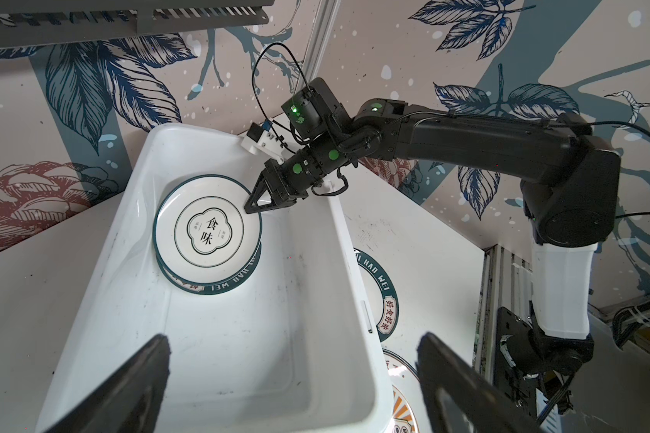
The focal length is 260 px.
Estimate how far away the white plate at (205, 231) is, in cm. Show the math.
True size ≈ 19.0 cm
Edge pixels: (185, 282), (228, 178)
Size in pixels = √((228 - 185)² + (282 - 178)²) = 113 px
Depth = focal length × true size / size in pixels = 260 × 19.0 / 113 = 43.7 cm
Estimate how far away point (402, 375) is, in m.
0.439
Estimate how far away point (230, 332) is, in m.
0.405
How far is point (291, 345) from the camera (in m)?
0.418
